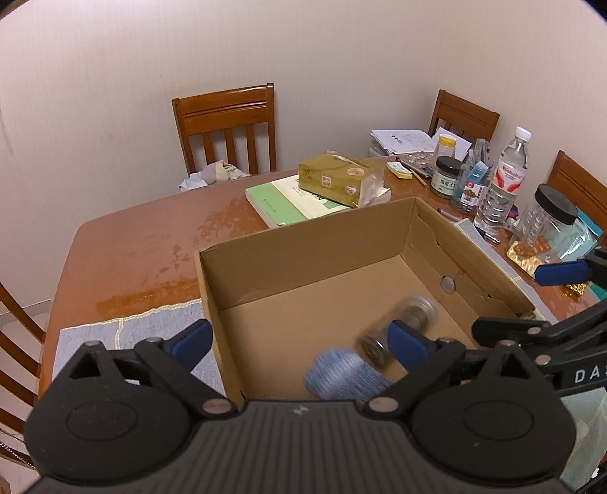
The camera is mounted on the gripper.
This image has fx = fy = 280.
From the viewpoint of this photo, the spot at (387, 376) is 281 mm away.
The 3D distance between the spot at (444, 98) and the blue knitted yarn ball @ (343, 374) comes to 1447 mm.
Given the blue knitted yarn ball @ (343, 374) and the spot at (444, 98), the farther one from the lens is the spot at (444, 98).
